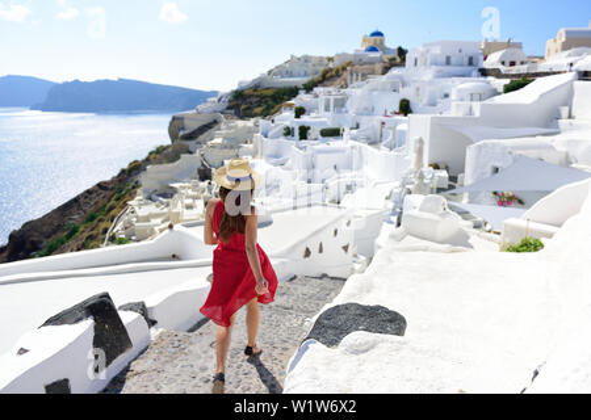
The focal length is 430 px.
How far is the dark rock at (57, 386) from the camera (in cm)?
262.6
